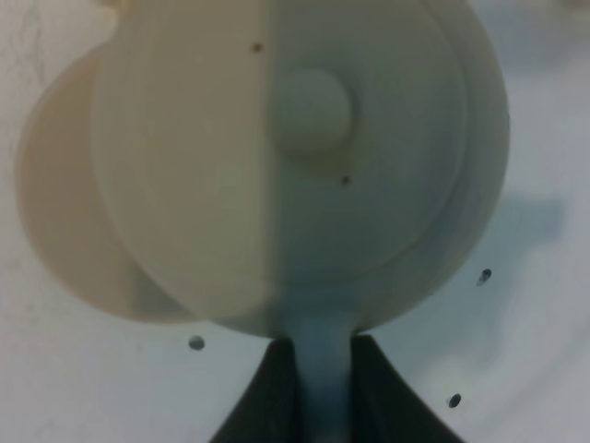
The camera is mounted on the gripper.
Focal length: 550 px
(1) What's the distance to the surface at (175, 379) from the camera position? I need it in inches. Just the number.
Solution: 9.6
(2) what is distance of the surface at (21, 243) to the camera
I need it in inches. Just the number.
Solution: 8.1
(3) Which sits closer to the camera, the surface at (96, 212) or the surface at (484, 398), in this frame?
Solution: surface at (96, 212)
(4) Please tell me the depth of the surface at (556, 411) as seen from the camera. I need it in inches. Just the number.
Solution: 13.6
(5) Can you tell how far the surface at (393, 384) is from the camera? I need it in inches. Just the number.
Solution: 3.7
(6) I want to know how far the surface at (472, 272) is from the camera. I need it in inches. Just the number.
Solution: 11.3
